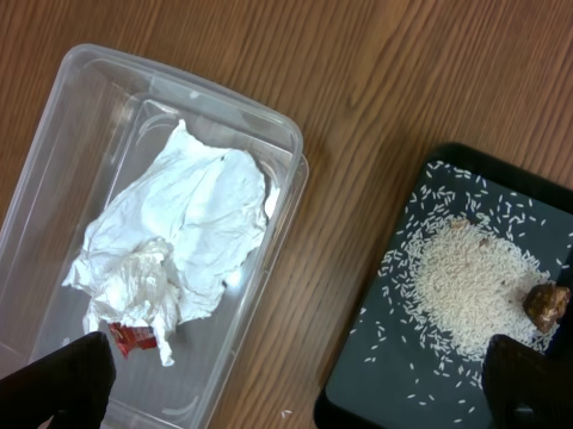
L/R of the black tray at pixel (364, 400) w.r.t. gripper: right
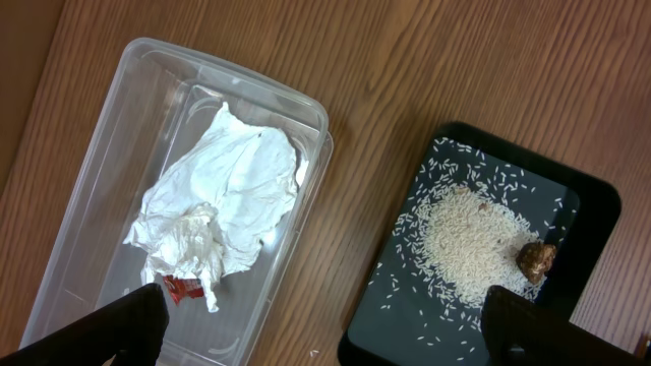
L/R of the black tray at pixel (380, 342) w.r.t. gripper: right
